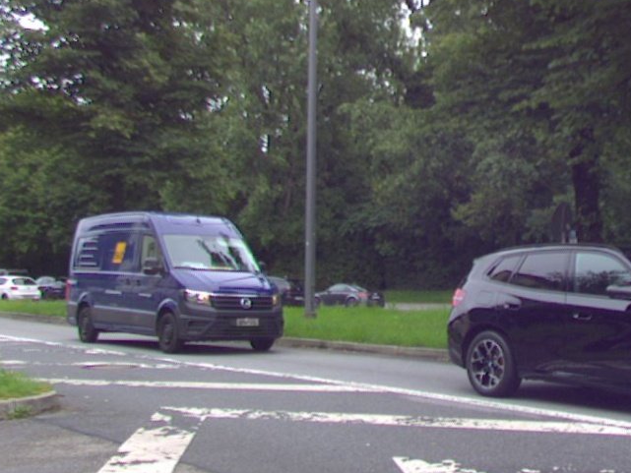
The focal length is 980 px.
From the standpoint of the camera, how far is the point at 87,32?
28.7 meters

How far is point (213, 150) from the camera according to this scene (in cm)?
3230

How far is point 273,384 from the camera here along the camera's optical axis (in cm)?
1207

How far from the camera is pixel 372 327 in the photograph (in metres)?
21.7

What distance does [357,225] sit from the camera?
59.5m

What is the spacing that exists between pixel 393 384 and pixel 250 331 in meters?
6.49

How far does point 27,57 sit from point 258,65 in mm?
27040

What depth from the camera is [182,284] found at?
17.8 meters

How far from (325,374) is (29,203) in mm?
71169

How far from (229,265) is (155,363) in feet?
13.9

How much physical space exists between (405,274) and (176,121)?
96.1 feet

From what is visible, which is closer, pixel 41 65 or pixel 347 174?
pixel 41 65

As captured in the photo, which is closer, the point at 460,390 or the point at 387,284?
the point at 460,390

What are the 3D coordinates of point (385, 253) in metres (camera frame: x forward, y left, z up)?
(57.98, -4.20, -0.98)

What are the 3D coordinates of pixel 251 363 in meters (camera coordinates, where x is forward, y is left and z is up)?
(15.38, 0.93, -1.90)

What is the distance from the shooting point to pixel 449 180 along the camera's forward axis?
5092cm

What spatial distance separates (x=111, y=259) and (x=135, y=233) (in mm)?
983

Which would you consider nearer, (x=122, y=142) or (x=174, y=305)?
(x=174, y=305)

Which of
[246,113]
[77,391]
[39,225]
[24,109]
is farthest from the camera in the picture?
[39,225]

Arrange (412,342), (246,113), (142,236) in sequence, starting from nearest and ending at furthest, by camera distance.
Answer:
(412,342), (142,236), (246,113)

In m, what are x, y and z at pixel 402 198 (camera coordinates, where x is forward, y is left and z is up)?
(50.51, -4.49, 1.92)

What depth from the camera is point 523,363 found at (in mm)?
10681

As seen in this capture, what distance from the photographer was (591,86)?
53.2ft
